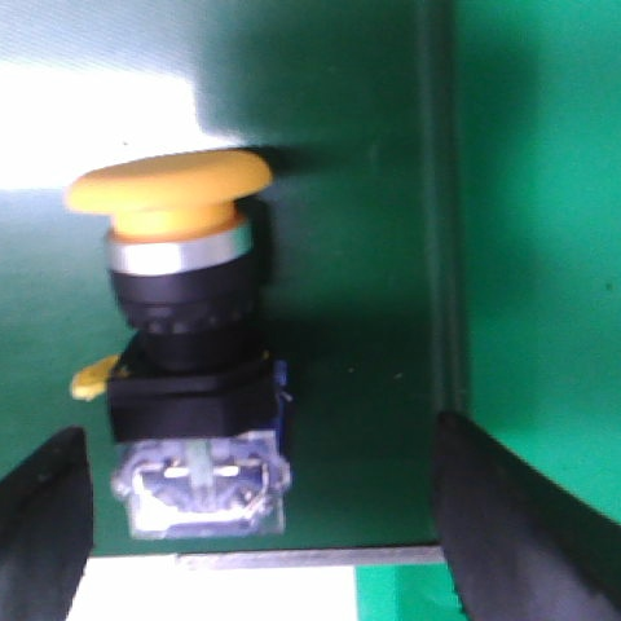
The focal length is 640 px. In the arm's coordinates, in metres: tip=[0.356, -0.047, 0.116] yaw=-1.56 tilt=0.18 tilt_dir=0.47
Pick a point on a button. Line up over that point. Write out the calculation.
Button: pixel (188, 337)
Going straight down, the gripper lands at: (277, 428)
Gap right in the picture ≈ -0.017 m
Gap up in the picture ≈ 0.021 m
Picture right, in the arm's axes = (cos(yaw), sin(yaw)) = (cos(-1.56), sin(-1.56)) = (0.011, -1.000)
Picture up, in the arm's axes = (-sin(yaw), cos(yaw)) = (1.000, 0.011)
Move = gap right · picture right + gap up · picture up = -0.017 · (0.011, -1.000) + 0.021 · (1.000, 0.011) = (0.021, 0.017) m
Target = tip + move = (0.356, -0.047) + (0.021, 0.017) = (0.377, -0.030) m
Distance to move = √(0.021² + 0.017²) = 0.027 m
Lined up to begin with (within 0.02 m)? 0.027 ≥ 0.02, so no
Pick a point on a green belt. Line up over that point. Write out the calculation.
Green belt: pixel (545, 194)
Going straight down, the gripper lands at: (277, 428)
Gap right in the picture ≈ 0.081 m
Gap up in the picture ≈ 0.042 m
Picture right, in the arm's axes = (cos(yaw), sin(yaw)) = (cos(-1.56), sin(-1.56)) = (0.011, -1.000)
Picture up, in the arm's axes = (-sin(yaw), cos(yaw)) = (1.000, 0.011)
Move = gap right · picture right + gap up · picture up = 0.081 · (0.011, -1.000) + 0.042 · (1.000, 0.011) = (0.043, -0.081) m
Target = tip + move = (0.356, -0.047) + (0.043, -0.081) = (0.399, -0.128) m
Distance to move = √(0.043² + (-0.081)²) = 0.092 m
Lined up to begin with (within 0.02 m)? 0.092 ≥ 0.02, so no
